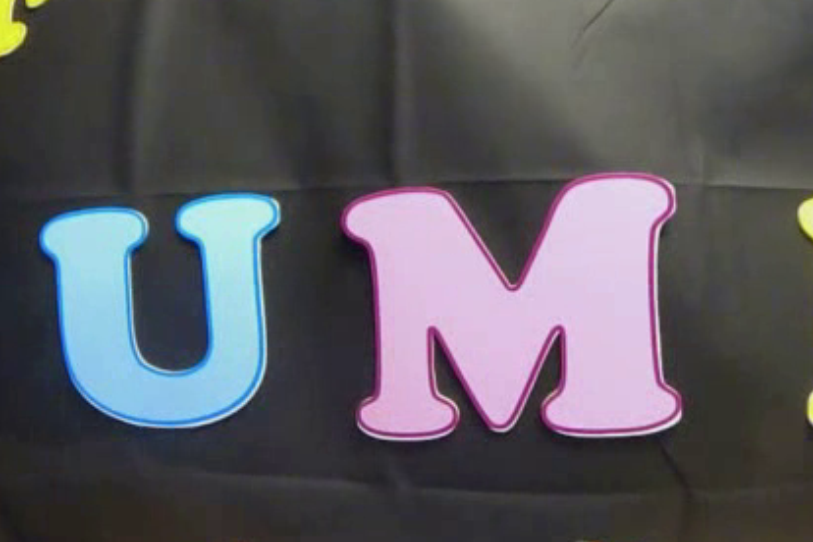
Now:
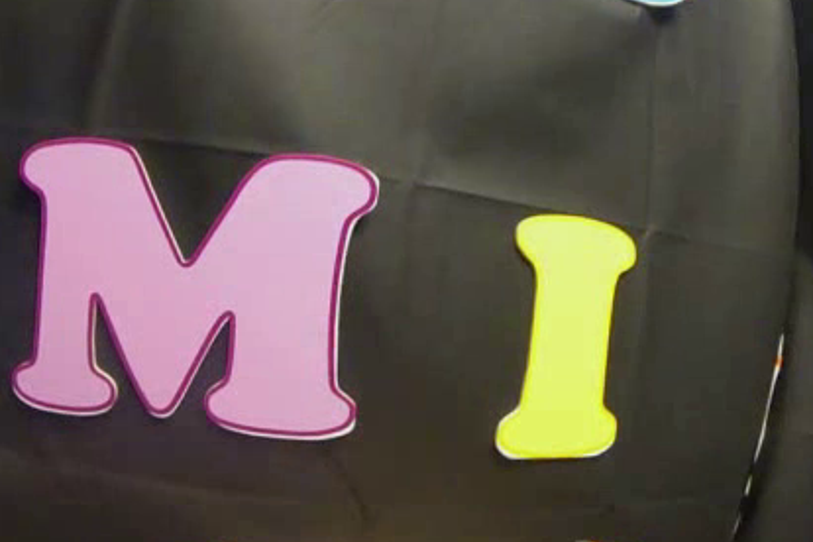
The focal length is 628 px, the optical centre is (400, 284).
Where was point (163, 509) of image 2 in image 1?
[505, 518]
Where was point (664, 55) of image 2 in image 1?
out of view
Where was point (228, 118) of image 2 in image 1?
[526, 152]
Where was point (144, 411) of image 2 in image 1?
[484, 428]
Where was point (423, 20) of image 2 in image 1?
[669, 36]
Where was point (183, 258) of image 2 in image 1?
[510, 283]
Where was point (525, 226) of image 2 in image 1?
[805, 209]
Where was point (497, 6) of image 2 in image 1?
[727, 11]
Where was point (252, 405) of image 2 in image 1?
[586, 409]
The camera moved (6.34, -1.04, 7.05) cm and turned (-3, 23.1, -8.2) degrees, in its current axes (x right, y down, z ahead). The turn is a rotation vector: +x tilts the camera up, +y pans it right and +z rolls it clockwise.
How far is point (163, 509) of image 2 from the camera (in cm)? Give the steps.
Match in image 1: (505, 518)
Lens distortion: too large to triangulate
Depth by eye ≈ 58.9 cm
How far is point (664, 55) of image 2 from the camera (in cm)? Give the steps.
Match in image 1: out of view, so can't triangulate
Depth by eye ≈ 70.4 cm
